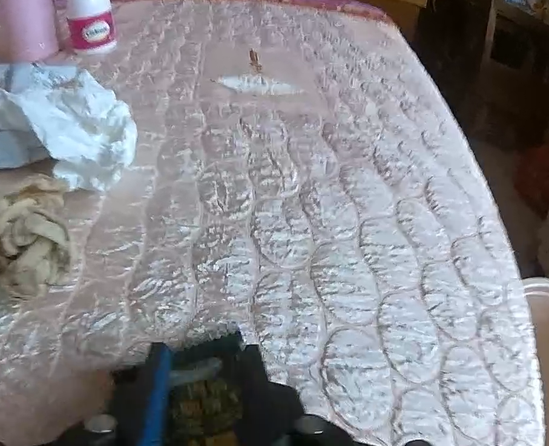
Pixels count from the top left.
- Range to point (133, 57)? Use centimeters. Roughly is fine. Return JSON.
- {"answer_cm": 33}
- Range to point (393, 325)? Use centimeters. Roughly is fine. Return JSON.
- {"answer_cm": 16}
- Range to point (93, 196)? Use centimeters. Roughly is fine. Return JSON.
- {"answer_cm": 19}
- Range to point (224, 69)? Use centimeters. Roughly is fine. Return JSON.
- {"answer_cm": 31}
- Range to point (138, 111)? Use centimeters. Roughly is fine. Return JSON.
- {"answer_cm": 25}
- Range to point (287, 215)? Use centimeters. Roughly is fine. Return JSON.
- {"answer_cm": 19}
